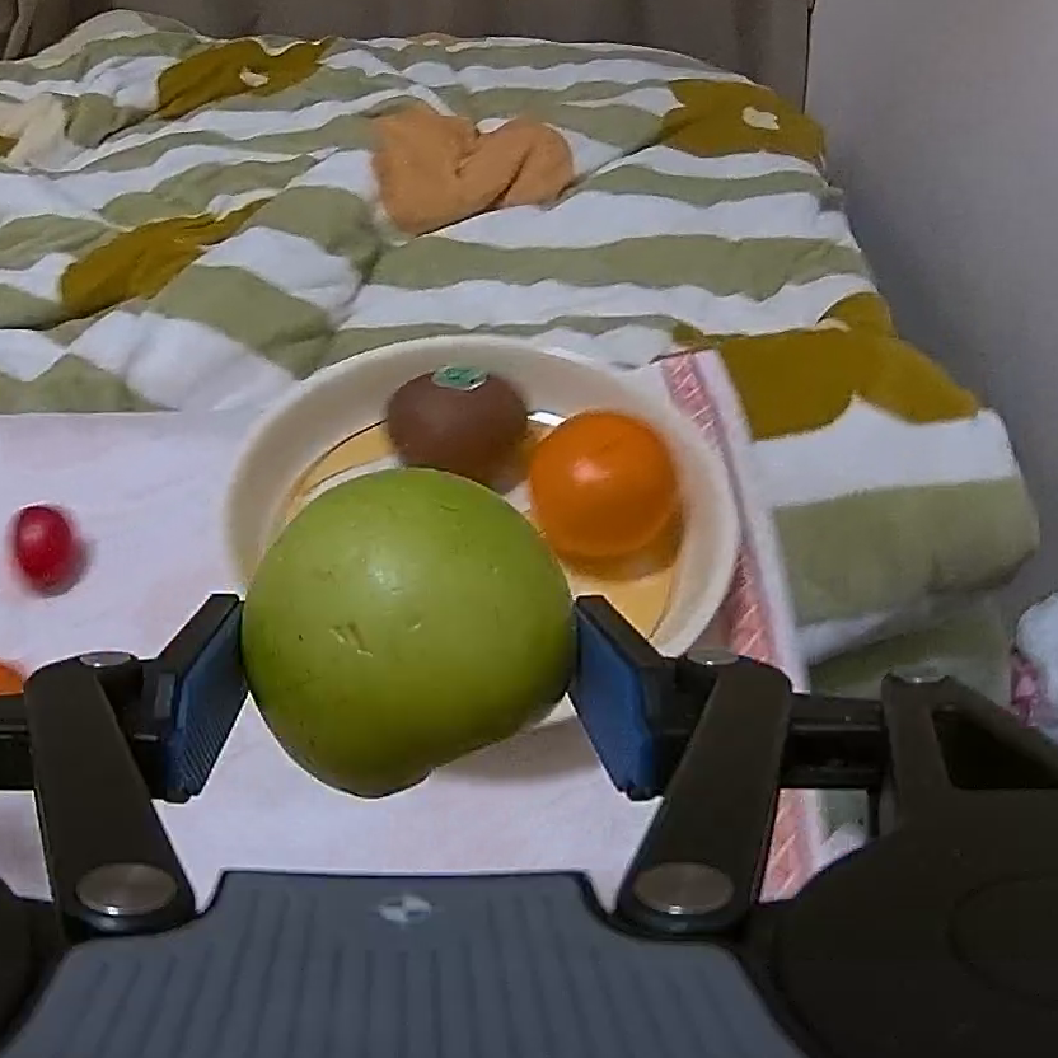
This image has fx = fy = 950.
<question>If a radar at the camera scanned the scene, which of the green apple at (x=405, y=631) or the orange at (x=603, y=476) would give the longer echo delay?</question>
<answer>the orange</answer>
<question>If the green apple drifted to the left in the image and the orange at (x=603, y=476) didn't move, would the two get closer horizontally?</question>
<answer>no</answer>
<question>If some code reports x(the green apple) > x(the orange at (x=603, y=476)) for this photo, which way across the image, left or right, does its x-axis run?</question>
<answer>left</answer>
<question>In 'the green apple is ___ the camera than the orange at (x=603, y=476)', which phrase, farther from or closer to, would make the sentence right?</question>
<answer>closer to</answer>
